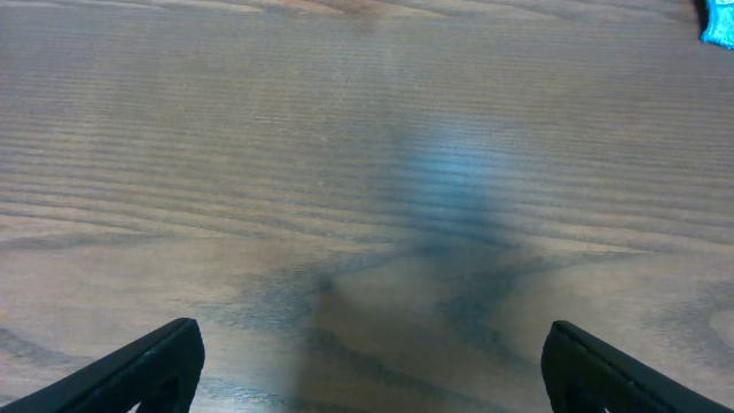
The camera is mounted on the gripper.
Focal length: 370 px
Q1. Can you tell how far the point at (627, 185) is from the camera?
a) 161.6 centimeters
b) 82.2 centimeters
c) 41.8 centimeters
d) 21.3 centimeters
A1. d

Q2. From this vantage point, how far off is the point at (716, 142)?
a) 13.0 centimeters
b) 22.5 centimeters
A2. b

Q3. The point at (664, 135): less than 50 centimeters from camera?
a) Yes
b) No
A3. a

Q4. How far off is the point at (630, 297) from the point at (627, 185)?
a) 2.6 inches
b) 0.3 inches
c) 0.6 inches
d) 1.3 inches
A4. a

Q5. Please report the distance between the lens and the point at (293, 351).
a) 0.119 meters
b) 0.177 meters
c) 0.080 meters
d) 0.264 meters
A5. b

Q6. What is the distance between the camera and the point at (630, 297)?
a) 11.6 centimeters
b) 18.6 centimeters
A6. b

